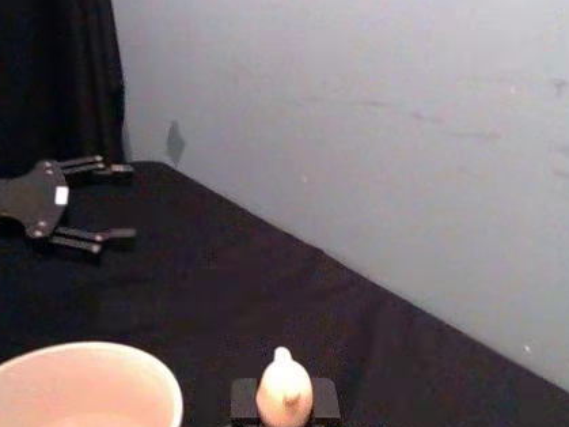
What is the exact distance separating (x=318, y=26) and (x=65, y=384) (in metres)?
0.404

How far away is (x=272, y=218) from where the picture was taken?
69.2cm

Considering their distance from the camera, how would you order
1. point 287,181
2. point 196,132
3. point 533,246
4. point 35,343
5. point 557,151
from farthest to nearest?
point 196,132
point 287,181
point 35,343
point 533,246
point 557,151

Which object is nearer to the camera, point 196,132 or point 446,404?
point 446,404

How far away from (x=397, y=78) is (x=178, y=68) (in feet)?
1.395

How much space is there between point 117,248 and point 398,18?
0.301 meters

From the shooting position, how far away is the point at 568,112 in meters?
0.370

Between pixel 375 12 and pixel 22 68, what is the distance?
690 mm

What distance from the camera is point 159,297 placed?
0.526 meters

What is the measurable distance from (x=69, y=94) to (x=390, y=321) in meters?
0.748

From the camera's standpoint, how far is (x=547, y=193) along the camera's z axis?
394 mm

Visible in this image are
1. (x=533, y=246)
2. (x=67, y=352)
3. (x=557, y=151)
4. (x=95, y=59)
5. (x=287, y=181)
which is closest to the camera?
(x=67, y=352)

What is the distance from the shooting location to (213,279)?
1.830ft

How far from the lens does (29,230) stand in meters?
0.375

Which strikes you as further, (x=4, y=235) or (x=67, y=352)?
(x=4, y=235)

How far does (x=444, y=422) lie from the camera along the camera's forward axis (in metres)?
0.376

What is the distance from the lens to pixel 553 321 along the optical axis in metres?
0.415

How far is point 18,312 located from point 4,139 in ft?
1.781

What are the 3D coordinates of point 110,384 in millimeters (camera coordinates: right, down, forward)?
(-112, 110, 335)

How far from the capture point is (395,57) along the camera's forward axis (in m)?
0.476

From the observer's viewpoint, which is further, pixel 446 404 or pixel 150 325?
pixel 150 325

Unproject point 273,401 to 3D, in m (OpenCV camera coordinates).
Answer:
(-0.003, 0.050, 0.141)

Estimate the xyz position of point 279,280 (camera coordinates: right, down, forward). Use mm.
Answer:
(-6, 70, 552)
